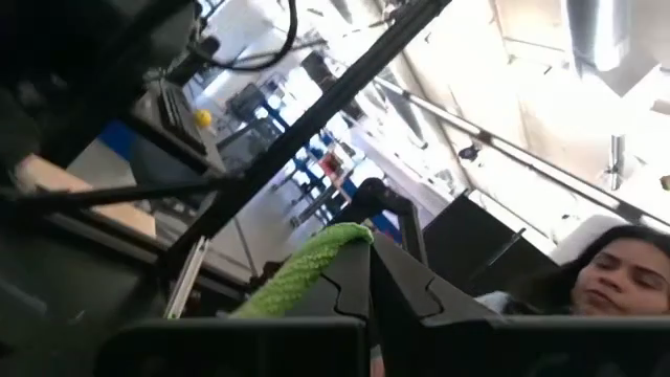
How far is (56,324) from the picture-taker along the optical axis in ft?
1.241

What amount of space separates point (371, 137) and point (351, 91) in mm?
4208

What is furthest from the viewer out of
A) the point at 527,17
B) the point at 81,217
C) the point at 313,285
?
the point at 527,17

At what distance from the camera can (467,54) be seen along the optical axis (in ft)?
11.973

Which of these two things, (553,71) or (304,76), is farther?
(304,76)

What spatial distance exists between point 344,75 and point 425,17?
15.8cm

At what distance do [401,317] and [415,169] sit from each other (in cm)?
485.2

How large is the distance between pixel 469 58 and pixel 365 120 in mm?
1529

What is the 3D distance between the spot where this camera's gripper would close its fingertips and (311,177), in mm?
4531

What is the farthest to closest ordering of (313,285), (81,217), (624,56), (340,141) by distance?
1. (340,141)
2. (624,56)
3. (81,217)
4. (313,285)

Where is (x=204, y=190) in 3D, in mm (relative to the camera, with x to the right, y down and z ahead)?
(-238, -3, 605)

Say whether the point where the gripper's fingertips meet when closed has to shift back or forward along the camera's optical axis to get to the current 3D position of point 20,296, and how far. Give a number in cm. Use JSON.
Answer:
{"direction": "forward", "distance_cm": 26.1}

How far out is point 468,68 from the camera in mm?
3814

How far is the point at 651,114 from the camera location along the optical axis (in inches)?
99.06

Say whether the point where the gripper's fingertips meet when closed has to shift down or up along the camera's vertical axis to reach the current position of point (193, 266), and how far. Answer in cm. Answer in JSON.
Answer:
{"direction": "down", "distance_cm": 10.7}

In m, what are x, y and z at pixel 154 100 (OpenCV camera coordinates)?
(-0.654, -0.327, 1.201)

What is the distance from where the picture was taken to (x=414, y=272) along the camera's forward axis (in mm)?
76

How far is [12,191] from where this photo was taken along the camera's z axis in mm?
460

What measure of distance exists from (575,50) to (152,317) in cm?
269.7

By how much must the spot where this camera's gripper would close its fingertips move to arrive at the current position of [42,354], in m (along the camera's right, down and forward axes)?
(-0.312, 0.147, 0.234)

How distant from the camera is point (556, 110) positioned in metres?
3.236

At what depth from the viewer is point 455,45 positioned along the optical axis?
3.696 metres

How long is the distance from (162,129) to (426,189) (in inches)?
164.26

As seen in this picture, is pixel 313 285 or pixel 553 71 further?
pixel 553 71

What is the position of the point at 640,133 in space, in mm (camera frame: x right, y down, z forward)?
(2449, -472, 2715)

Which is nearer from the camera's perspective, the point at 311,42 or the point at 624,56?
the point at 624,56

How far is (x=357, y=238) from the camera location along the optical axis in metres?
0.099
